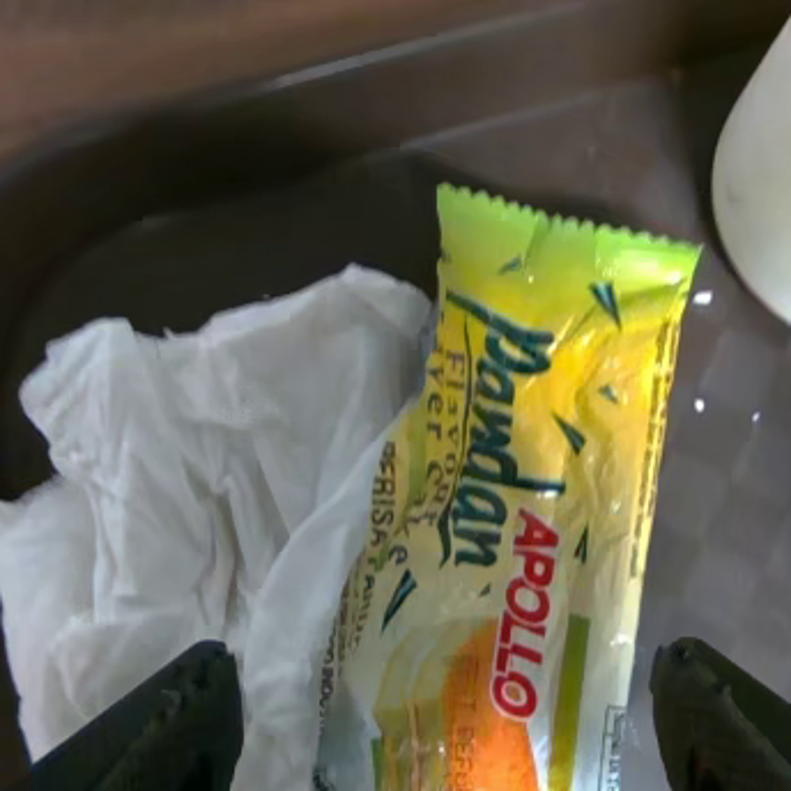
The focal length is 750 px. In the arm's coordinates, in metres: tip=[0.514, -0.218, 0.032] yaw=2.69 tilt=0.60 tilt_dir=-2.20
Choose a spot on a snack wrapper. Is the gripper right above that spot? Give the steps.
Snack wrapper: pixel (474, 679)
Where the gripper would land: (430, 673)
Gap right in the picture ≈ 0.006 m
Gap up in the picture ≈ -0.001 m
Picture right, in the arm's axes = (cos(yaw), sin(yaw)) = (cos(2.69), sin(2.69)) = (-0.900, 0.436)
Picture up, in the arm's axes = (-sin(yaw), cos(yaw)) = (-0.436, -0.900)
Move = gap right × picture right + gap up × picture up = 0.006 × (-0.900, 0.436) + (-0.001) × (-0.436, -0.900) = (-0.005, 0.004) m
New position = tip + move = (0.514, -0.218) + (-0.005, 0.004) = (0.509, -0.214) m
Length of the move = √((-0.005)² + 0.004²) = 0.006 m
Lined up (within 0.02 m)? 0.006 < 0.02, so yes
